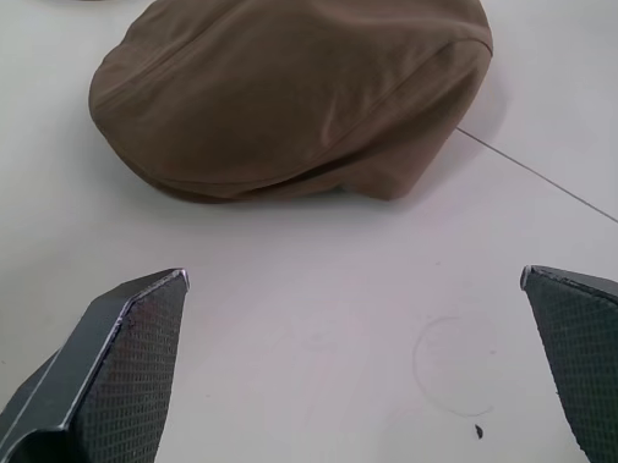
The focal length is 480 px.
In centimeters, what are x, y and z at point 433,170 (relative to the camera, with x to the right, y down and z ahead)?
(7.9, -3.8, 31.2)

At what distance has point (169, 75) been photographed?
0.261 metres

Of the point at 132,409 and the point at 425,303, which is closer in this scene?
the point at 132,409

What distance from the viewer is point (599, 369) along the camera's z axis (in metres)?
0.078

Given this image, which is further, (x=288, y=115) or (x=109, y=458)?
(x=288, y=115)

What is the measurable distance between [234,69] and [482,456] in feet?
0.708

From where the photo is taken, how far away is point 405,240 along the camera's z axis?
0.916 ft

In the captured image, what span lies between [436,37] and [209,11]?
0.122 m

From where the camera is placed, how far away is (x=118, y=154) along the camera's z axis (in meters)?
0.274

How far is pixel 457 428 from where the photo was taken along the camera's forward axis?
21.5cm

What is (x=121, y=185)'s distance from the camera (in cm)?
28.2

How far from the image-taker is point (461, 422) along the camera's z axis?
21.7 centimetres

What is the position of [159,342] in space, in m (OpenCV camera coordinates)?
(-0.026, 0.020, 0.083)

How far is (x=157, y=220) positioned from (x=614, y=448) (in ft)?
0.786

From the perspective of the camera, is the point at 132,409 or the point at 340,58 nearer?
the point at 132,409

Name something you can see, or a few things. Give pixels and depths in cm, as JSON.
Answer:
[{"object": "cap", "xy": [291, 80], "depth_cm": 23.9}]

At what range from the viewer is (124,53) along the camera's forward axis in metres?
0.298

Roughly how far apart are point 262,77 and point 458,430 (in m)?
0.190
